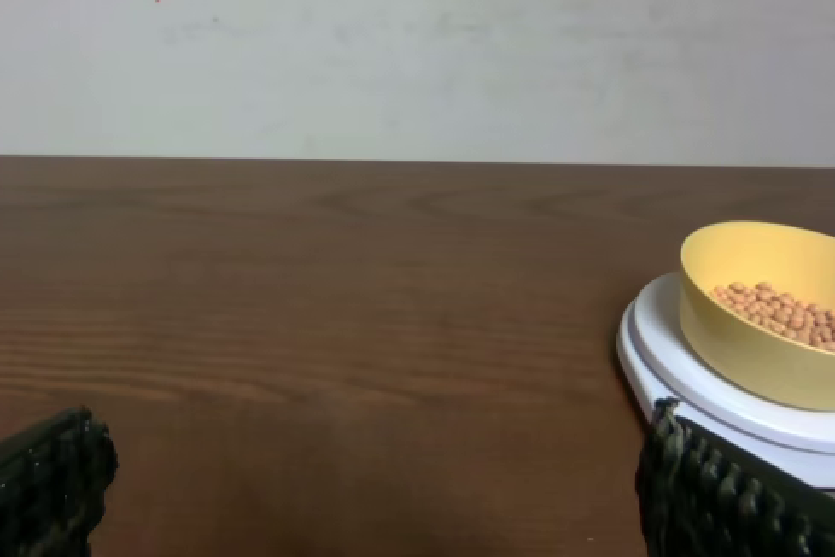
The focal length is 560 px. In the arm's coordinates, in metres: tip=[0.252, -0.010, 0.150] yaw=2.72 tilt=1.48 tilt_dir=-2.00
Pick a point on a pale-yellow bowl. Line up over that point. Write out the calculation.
Pale-yellow bowl: pixel (786, 368)
Where the gripper would land: below the image
Error right in the image ≈ 0.188 m
Error up in the image ≈ 0.123 m
Image right, in the arm's axes = (cos(yaw), sin(yaw)) = (cos(2.72), sin(2.72)) = (-0.912, 0.409)
Image up, in the arm's axes = (-sin(yaw), cos(yaw)) = (-0.409, -0.912)
Move = error right × image right + error up × image up = 0.188 × (-0.912, 0.409) + 0.123 × (-0.409, -0.912) = (-0.222, -0.035) m
Goal = tip + move = (0.252, -0.010) + (-0.222, -0.035) = (0.030, -0.045) m
Length of the move = √((-0.222)² + (-0.035)²) = 0.225 m
Lined up before the move (within 0.02 m)? 0.225 ≥ 0.02, so no
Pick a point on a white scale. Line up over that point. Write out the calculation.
White scale: pixel (654, 344)
Where the gripper would land: below the image
Error right in the image ≈ 0.150 m
Error up in the image ≈ 0.164 m
Image right, in the arm's axes = (cos(yaw), sin(yaw)) = (cos(2.72), sin(2.72)) = (-0.912, 0.409)
Image up, in the arm's axes = (-sin(yaw), cos(yaw)) = (-0.409, -0.912)
Move = error right × image right + error up × image up = 0.150 × (-0.912, 0.409) + 0.164 × (-0.409, -0.912) = (-0.204, -0.088) m
Goal = tip + move = (0.252, -0.010) + (-0.204, -0.088) = (0.048, -0.098) m
Length of the move = √((-0.204)² + (-0.088)²) = 0.222 m
Lined up before the move (within 0.02 m)? 0.222 ≥ 0.02, so no
